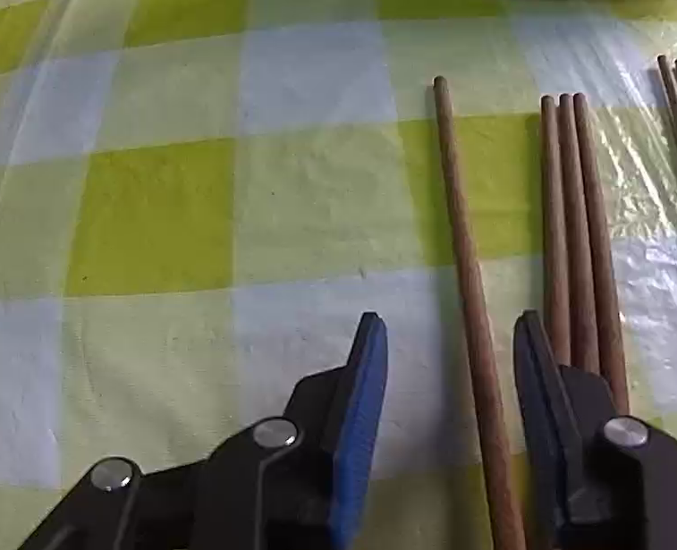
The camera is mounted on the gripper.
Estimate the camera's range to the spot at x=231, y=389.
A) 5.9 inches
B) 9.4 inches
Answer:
A) 5.9 inches
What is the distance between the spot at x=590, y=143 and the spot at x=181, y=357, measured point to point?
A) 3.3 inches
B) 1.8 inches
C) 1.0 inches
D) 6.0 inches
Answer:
D) 6.0 inches
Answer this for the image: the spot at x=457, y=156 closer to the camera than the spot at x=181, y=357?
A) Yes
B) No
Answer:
B) No
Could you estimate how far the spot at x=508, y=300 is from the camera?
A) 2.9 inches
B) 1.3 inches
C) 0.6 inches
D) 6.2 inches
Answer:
D) 6.2 inches
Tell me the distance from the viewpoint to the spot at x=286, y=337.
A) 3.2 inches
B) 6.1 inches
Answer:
B) 6.1 inches
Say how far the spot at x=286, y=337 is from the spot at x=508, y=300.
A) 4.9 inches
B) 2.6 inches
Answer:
B) 2.6 inches
